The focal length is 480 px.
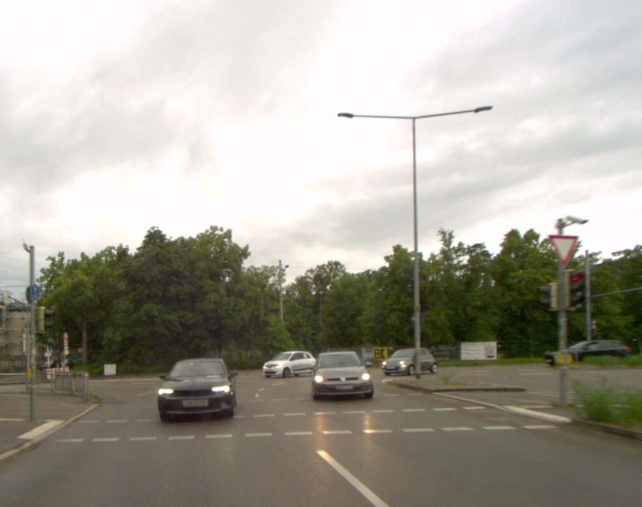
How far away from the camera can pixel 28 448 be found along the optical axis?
7341 mm

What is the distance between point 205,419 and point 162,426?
110 cm

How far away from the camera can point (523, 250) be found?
5754 centimetres

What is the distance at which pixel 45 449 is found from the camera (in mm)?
7443

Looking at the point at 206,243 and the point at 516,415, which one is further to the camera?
the point at 206,243

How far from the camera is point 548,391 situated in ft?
56.1

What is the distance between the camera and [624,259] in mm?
57658

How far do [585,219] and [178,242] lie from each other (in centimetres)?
4106

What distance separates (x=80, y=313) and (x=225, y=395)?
147 ft

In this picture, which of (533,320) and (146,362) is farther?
(533,320)

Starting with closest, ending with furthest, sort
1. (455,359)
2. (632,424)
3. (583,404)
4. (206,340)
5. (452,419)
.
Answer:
1. (632,424)
2. (583,404)
3. (452,419)
4. (206,340)
5. (455,359)

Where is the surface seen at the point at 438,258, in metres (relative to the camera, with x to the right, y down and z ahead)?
(11.45, 0.93, 55.53)

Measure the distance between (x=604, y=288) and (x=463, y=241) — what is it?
14635 mm

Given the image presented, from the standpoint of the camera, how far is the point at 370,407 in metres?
12.9

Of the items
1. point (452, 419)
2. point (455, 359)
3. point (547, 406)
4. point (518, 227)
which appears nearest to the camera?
point (452, 419)

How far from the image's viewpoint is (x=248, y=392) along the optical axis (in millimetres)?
18832

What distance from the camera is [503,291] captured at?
49.8 meters

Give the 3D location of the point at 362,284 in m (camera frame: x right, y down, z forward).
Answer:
(5.03, 4.66, 71.46)

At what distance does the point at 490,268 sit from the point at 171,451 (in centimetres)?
4534

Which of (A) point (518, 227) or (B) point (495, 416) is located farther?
(A) point (518, 227)

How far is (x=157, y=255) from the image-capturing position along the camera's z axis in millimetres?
43948

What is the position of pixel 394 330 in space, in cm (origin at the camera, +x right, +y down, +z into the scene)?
(695, 795, 5154)

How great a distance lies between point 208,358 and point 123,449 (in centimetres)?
4168
